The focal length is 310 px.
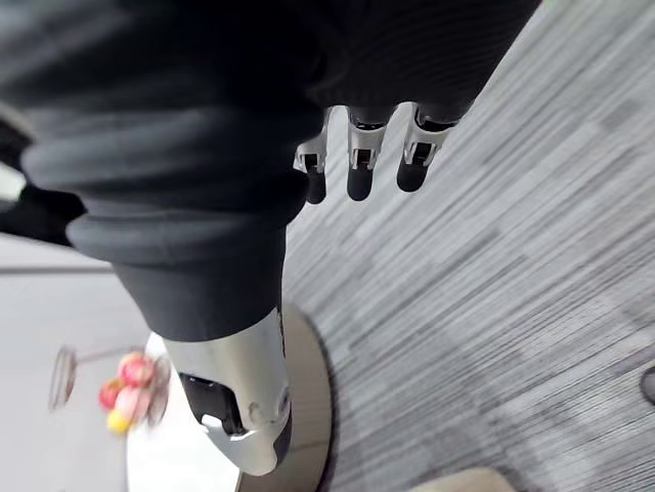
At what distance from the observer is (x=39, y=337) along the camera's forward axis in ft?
3.502

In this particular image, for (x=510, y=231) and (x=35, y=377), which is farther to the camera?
(x=35, y=377)

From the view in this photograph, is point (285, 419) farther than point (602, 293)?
No

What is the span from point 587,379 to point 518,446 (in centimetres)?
15.1

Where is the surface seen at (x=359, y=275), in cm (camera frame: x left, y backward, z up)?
(-10.8, -82.9, -4.4)

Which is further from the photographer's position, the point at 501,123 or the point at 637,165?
the point at 501,123

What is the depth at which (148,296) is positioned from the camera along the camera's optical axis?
0.064 m

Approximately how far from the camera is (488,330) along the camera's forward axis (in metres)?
0.580

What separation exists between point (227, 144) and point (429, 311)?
682 millimetres

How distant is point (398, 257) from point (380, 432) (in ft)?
1.284

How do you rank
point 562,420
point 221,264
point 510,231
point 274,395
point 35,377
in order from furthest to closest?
point 35,377
point 510,231
point 562,420
point 274,395
point 221,264

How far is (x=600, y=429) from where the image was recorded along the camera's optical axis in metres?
0.446

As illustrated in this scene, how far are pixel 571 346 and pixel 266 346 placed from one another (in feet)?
1.988

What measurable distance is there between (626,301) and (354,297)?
517 mm

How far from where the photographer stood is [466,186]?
2.284 feet

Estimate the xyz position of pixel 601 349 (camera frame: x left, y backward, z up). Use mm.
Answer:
(-436, -474, -139)

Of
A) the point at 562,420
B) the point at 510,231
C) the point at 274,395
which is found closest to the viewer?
the point at 274,395

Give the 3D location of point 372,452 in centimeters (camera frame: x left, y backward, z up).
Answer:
(-11.3, -66.5, -41.6)

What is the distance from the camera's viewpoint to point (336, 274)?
2.920 ft

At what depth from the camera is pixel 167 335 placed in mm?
69

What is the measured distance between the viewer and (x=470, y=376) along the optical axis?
576mm

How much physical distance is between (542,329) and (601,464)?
0.200 m

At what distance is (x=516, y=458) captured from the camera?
0.496m
